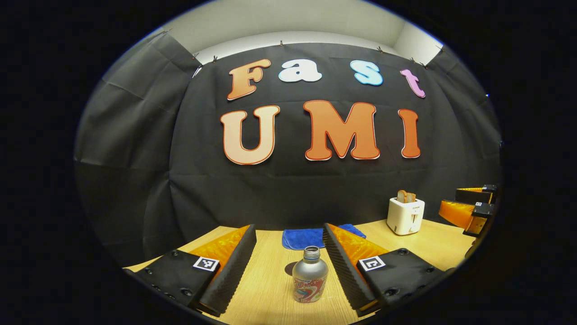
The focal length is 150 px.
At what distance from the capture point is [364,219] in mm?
609

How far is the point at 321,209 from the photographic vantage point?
0.612 metres

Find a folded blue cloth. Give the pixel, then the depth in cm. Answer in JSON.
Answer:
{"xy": [306, 237], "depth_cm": 50.2}

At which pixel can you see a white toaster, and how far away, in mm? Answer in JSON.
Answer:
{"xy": [405, 215], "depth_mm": 390}

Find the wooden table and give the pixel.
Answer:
[266, 289]

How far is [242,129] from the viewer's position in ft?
2.096

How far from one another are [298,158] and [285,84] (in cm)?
43.8

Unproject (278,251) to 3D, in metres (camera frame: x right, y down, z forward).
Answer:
(-0.034, 0.355, 0.439)

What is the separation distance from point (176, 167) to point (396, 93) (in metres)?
1.329

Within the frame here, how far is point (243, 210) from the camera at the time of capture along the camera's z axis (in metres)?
0.635

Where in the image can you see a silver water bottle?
(310, 280)

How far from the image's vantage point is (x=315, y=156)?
0.597m

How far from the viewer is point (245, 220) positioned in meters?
0.637

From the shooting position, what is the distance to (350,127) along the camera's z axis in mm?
590

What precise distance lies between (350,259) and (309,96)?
0.702 metres

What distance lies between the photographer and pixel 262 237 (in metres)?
0.558

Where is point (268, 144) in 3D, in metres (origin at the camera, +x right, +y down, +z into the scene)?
(-0.084, -0.102, 0.618)

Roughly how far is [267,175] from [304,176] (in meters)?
0.158
